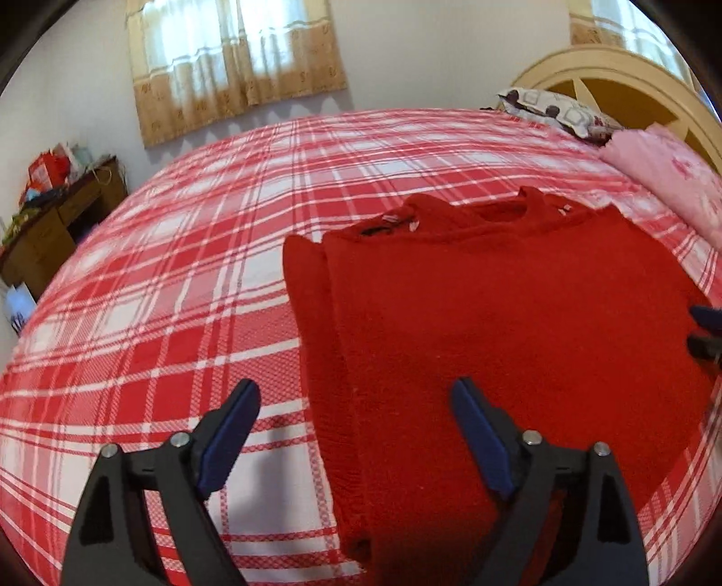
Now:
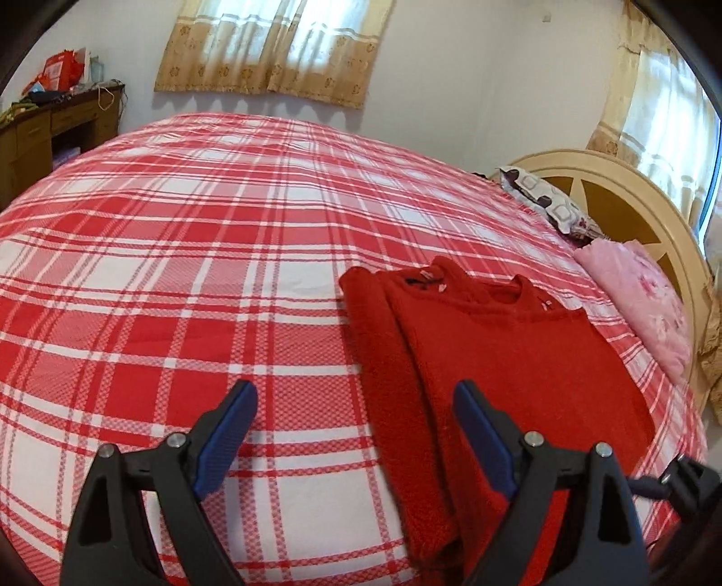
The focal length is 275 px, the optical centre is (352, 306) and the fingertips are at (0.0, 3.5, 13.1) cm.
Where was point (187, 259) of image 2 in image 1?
[173, 285]
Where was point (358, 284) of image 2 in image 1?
[291, 254]
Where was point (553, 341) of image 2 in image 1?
[577, 252]
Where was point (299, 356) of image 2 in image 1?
[254, 340]
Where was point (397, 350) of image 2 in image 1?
[337, 310]
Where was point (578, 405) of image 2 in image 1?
[613, 321]
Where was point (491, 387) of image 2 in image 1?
[483, 325]
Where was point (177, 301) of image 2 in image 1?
[164, 323]
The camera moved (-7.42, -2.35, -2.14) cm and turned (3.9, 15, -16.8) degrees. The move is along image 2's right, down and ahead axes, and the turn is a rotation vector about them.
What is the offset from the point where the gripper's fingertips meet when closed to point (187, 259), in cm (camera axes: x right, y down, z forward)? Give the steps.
Match in image 1: (173, 285)
Lens distortion: too large to triangulate
Depth ≈ 19.2 cm
Right of the camera ≈ -13.3 cm
Down from the camera ≈ -3.8 cm
From the fingertips = (right, down, depth) − fingertips = (-13.3, -3.8, 19.2) − (0.0, 3.5, 13.1) = (-13.3, -7.3, 6.1) cm
Between the fingers? no
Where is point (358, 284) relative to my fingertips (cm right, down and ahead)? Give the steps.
Match in image 1: (291, 254)
Lens distortion: small
Corrected for the turn = (291, 254) rotated by (-3.9, -15, 16.8) degrees = (228, 242)
Shift in x = 228 − 358 = -130 px
Pixels from centre = 228 − 352 = -124 px
Depth = (focal length × move right − pixels from centre × move ahead) ÷ shift = (275 × (-7.42) − (-124) × (-2.14)) ÷ (-130) = (-2040.5 − 265.36) ÷ (-130) = -2305.86 ÷ (-130) = 17.7 cm
Right of the camera = (x − centre x) × depth ÷ focal length = (358 − 352) × 17.7 ÷ 275 = 0.4 cm
Down from the camera = (y − centre y) × depth ÷ focal length = (284 − 306) × 17.7 ÷ 275 = -1.4 cm
From the fingertips = (right, down, depth) − fingertips = (0.4, -1.4, 17.7) − (0.0, 3.5, 13.1) = (0.4, -4.9, 4.6) cm
Between the fingers? no
